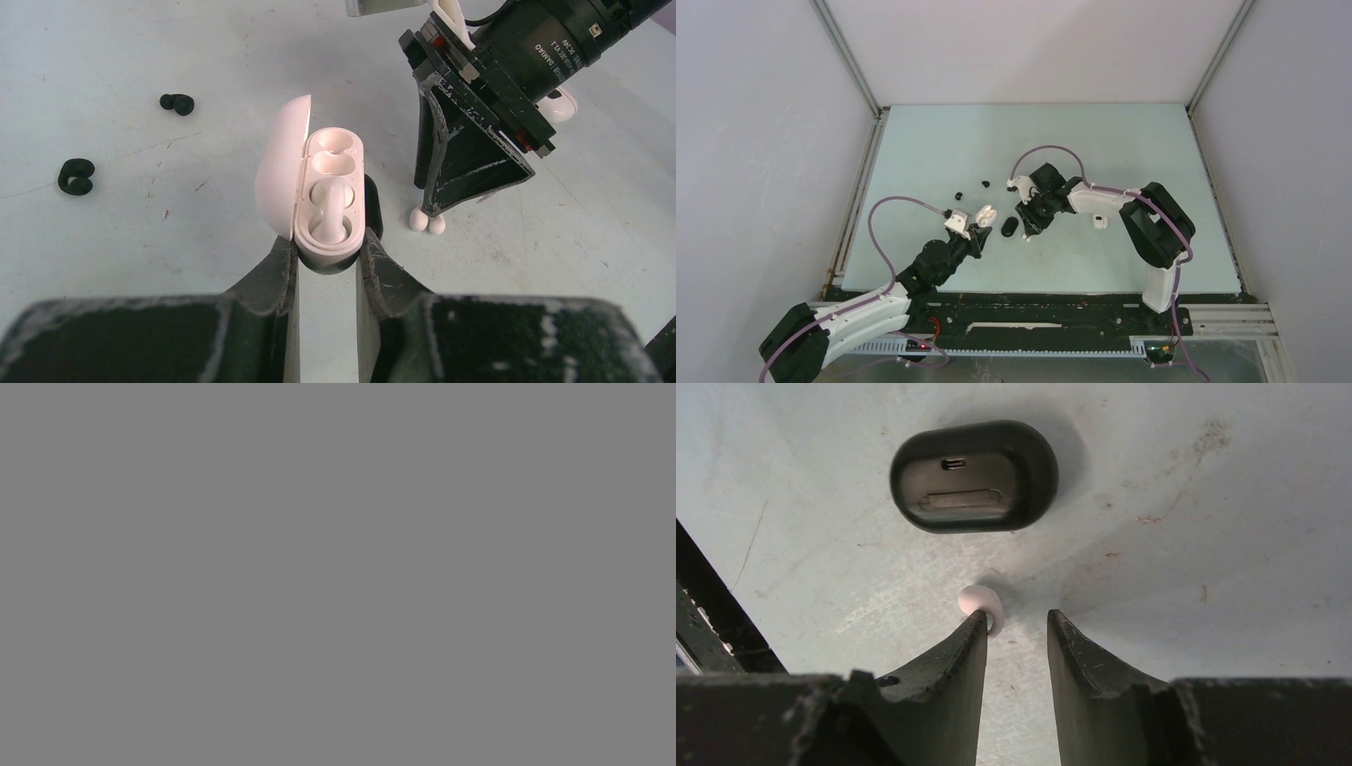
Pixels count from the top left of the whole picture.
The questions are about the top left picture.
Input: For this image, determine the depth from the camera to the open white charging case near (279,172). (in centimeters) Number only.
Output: 11.3
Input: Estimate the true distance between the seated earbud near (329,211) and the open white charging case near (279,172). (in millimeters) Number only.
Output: 21
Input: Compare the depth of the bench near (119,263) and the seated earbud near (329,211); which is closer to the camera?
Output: seated earbud
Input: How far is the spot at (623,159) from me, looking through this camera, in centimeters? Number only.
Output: 35.7
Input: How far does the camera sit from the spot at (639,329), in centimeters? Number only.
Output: 25.8
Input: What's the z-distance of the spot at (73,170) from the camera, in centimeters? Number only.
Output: 23.8
